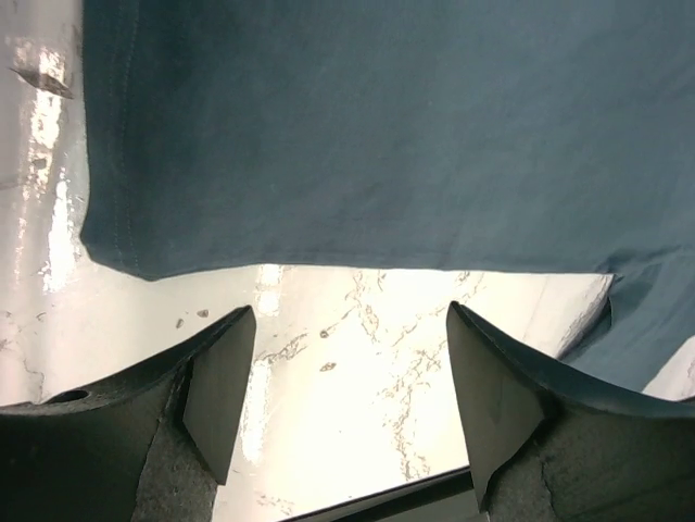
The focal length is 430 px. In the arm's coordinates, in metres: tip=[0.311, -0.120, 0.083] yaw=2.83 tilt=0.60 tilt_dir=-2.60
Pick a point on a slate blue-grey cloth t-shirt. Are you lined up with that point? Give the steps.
Slate blue-grey cloth t-shirt: at (445, 135)
Spot straight below the gripper: (288, 242)
Gap right in the image ≈ 0.087 m
Gap up in the image ≈ 0.047 m
Image right, in the arm's axes = (cos(yaw), sin(yaw)) = (cos(2.83), sin(2.83)) = (-0.952, 0.307)
Image up, in the arm's axes = (-sin(yaw), cos(yaw)) = (-0.307, -0.952)
Move = gap right · image right + gap up · image up = 0.087 · (-0.952, 0.307) + 0.047 · (-0.307, -0.952) = (-0.097, -0.018) m
Goal = tip + move = (0.311, -0.120) + (-0.097, -0.018) = (0.214, -0.138) m
Length of the move = √((-0.097)² + (-0.018)²) = 0.099 m
Lined up (within 0.02 m)? 0.099 ≥ 0.02, so no
